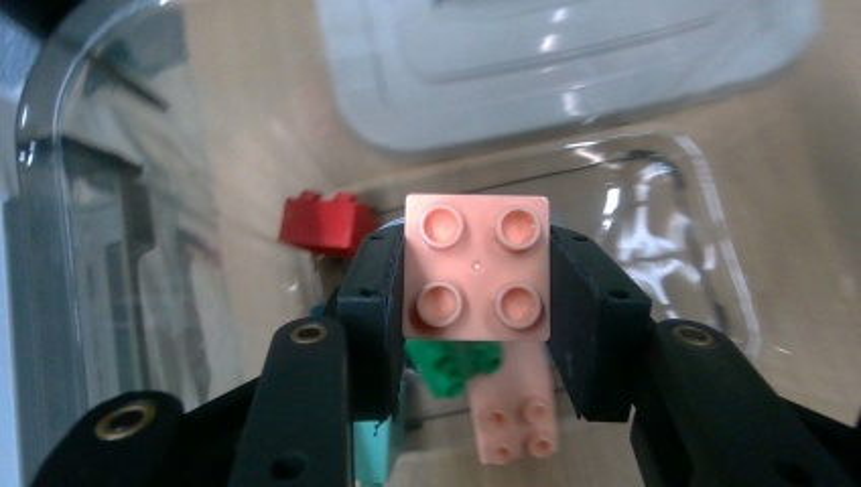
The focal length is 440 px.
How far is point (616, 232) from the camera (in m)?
0.21
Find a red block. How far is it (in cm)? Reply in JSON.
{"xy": [323, 222], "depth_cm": 17.9}
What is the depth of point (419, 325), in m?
0.10
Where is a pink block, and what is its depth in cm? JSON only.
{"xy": [478, 266], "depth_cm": 10.5}
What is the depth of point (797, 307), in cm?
20.5
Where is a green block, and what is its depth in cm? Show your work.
Position in the image: (453, 368)
Edges: (414, 368), (495, 371)
Apparent span = √((495 - 414)² + (371 - 368)²) = 81 px
Physical span ≈ 3.0 cm
Depth = focal length × physical span / apparent span = 440 × 3.0 / 81 = 16.3 cm
